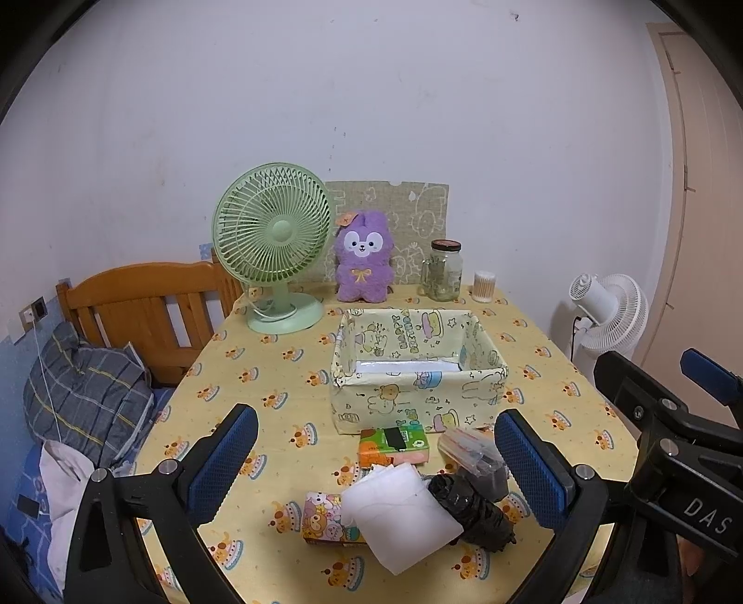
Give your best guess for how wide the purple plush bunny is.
12.3cm
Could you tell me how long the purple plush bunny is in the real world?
22.4cm
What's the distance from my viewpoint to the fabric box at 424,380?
28.6cm
